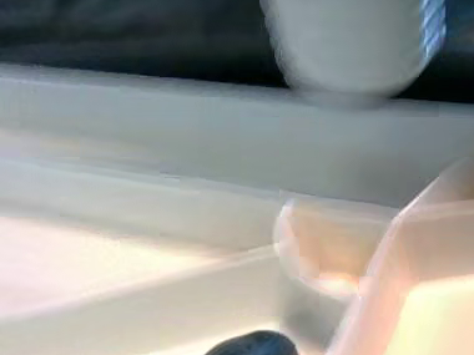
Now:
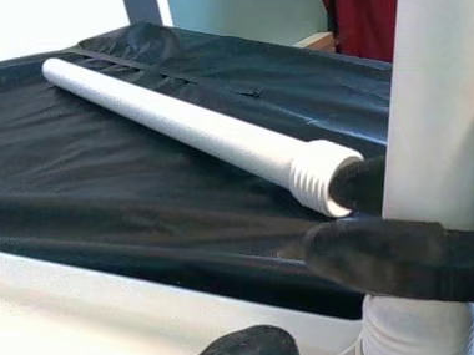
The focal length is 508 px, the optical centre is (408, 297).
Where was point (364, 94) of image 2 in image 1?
out of view
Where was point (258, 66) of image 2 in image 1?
out of view
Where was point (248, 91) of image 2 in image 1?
out of view
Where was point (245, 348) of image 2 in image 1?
on the gripper
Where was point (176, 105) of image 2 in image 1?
out of view
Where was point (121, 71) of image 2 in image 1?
out of view
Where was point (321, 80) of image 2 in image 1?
out of view
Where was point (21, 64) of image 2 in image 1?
out of view
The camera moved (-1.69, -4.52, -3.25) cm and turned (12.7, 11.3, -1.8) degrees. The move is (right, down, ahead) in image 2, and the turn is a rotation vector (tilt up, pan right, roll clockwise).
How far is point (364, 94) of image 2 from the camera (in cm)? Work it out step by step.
Match in image 1: out of view, so can't triangulate
Estimated depth ≈ 47.4 cm
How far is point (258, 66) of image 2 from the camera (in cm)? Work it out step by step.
Match in image 1: out of view, so can't triangulate
Estimated depth ≈ 50.7 cm
